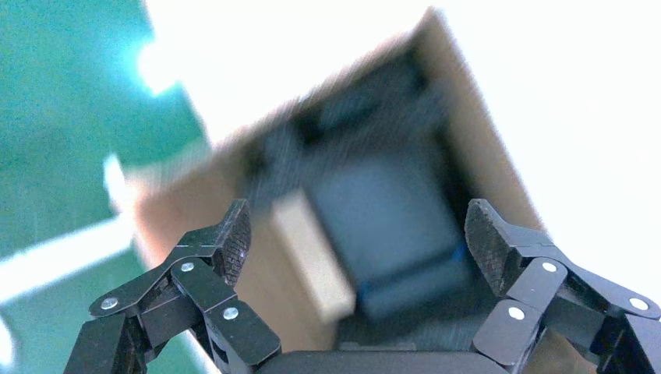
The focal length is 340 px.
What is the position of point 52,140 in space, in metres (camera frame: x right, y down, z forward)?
(-0.400, -0.073, 0.482)

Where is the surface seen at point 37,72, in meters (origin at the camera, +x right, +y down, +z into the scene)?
(-0.407, -0.163, 0.464)

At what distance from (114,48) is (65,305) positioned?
1.324ft

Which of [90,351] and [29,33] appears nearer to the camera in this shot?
[90,351]

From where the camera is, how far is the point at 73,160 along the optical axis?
1.596ft

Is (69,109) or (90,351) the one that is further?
(69,109)

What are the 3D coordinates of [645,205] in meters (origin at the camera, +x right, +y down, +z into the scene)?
(0.348, 0.016, 0.373)

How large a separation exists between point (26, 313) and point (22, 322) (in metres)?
0.02

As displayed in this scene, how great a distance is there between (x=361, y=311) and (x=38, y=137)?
52.5cm

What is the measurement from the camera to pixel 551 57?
14.24 inches

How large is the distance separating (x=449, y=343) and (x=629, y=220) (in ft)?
0.81

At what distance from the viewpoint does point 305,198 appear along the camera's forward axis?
486 millimetres

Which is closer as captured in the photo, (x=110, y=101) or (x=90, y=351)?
(x=90, y=351)

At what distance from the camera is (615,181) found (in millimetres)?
370

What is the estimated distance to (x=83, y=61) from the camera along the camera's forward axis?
459mm

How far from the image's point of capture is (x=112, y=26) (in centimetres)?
44.6

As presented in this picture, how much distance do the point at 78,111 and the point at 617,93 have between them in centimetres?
66.9

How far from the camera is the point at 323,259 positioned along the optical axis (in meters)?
0.50

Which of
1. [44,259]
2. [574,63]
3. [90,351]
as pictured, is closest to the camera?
[90,351]

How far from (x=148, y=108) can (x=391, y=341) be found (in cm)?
44.3

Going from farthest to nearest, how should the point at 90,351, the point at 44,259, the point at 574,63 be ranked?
the point at 44,259 > the point at 574,63 > the point at 90,351

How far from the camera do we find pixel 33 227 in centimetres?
50.9

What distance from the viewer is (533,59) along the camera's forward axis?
0.36 meters
